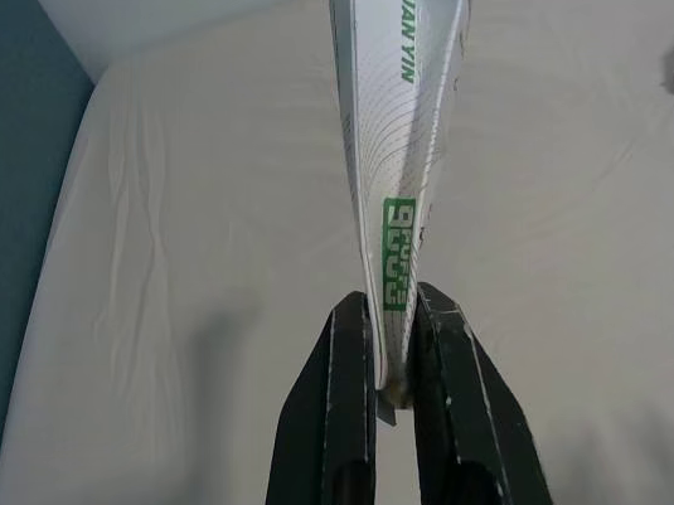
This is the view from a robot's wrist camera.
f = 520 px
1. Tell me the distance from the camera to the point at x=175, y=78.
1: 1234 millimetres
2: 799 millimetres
2: 799 millimetres
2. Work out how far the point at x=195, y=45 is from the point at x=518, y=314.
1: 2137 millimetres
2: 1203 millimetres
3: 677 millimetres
3: 677 millimetres
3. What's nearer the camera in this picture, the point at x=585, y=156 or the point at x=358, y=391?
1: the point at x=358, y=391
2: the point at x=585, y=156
1: the point at x=358, y=391
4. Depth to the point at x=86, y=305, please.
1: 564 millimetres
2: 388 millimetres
1: 564 millimetres
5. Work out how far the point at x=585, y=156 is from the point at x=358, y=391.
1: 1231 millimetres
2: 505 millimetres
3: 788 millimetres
2: 505 millimetres
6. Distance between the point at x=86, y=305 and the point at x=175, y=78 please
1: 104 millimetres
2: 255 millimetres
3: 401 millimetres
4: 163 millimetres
3: 401 millimetres
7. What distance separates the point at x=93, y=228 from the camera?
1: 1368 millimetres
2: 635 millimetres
2: 635 millimetres
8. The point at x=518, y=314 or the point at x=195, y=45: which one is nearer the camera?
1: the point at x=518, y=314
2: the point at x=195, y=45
1: the point at x=518, y=314
